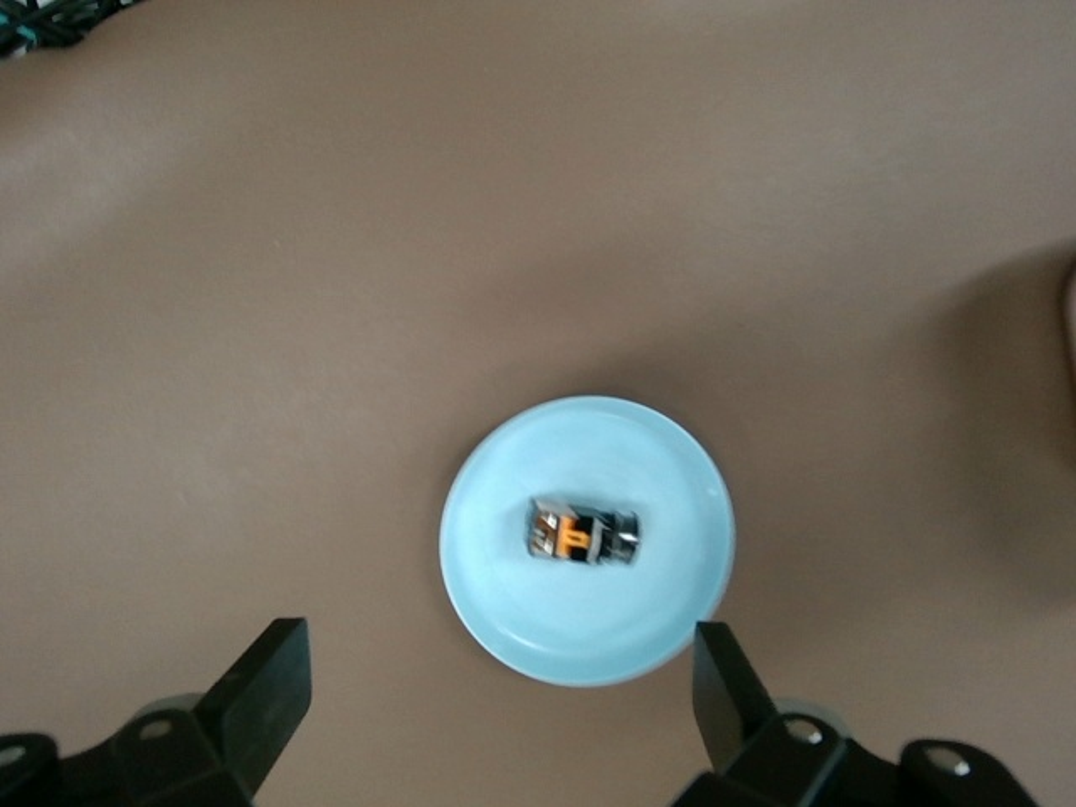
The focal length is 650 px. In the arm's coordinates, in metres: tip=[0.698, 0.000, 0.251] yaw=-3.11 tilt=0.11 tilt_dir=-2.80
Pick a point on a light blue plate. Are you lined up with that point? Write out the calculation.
Light blue plate: pixel (565, 622)
Spot straight below the gripper: (485, 488)
Gap right in the picture ≈ 0.050 m
Gap up in the picture ≈ -0.092 m
Picture right, in the arm's axes = (cos(yaw), sin(yaw)) = (cos(-3.11), sin(-3.11)) = (-1.000, -0.032)
Picture up, in the arm's axes = (-sin(yaw), cos(yaw)) = (0.032, -1.000)
Move = gap right × picture right + gap up × picture up = 0.050 × (-1.000, -0.032) + (-0.092) × (0.032, -1.000) = (-0.053, 0.090) m
Target = tip + move = (0.698, 0.000) + (-0.053, 0.090) = (0.645, 0.090) m
Length of the move = √((-0.053)² + 0.090²) = 0.104 m
Lined up (within 0.02 m)? 0.104 ≥ 0.02, so no
